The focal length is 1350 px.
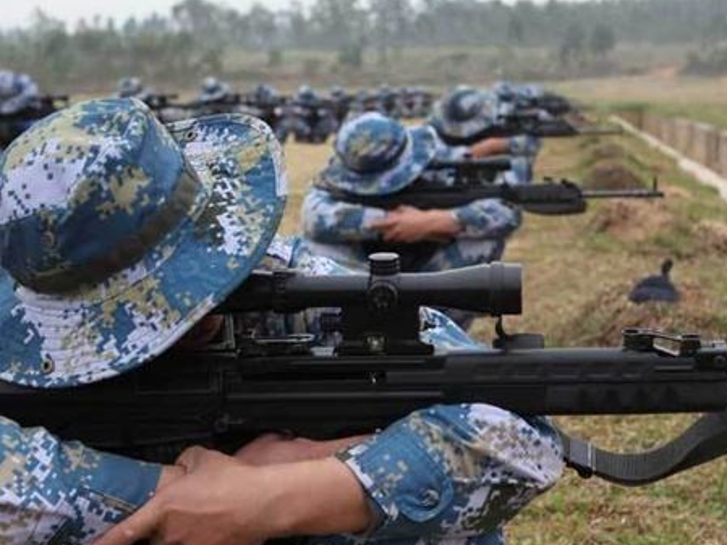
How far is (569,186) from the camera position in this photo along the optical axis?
7.33 m

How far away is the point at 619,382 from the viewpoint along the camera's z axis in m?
2.28

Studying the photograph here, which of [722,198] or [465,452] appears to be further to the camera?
[722,198]

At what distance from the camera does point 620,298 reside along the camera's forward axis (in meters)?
8.05

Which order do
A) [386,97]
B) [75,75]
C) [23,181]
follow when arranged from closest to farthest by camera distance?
1. [23,181]
2. [386,97]
3. [75,75]

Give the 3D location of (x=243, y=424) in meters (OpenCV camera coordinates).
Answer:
(-0.20, 0.26, 2.30)

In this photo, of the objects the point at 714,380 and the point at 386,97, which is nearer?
the point at 714,380

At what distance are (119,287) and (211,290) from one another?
0.49ft

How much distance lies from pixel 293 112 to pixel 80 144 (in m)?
22.6

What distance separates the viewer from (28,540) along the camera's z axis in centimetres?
216

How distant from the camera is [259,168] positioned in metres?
2.37

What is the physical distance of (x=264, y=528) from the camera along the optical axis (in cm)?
213

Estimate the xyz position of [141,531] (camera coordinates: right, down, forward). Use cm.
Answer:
(-34, 40, 213)

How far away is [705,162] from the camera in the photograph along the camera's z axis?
25.1 metres

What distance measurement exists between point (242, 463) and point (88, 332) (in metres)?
0.33

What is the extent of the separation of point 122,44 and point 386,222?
65.9 metres

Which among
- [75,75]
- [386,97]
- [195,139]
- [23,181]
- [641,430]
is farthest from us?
[75,75]

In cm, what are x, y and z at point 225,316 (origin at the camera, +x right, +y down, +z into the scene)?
(-24, 8, 242)

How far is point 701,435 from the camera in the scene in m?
2.39

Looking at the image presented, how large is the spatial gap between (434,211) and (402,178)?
24cm

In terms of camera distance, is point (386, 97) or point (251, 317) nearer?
point (251, 317)

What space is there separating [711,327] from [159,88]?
57.2m

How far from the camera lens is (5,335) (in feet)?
7.32
